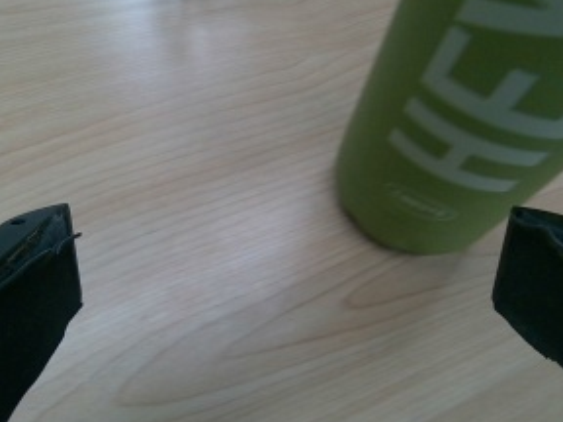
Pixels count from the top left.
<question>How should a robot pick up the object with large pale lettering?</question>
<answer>Grip it gently around its sides and keep it upright.</answer>
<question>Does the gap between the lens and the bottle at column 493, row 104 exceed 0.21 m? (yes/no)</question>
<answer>no</answer>
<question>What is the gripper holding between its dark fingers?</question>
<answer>Nothing</answer>
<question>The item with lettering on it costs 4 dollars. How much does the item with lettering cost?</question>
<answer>It costs 4 dollars.</answer>
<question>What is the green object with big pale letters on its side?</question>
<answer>A cylindrical container</answer>
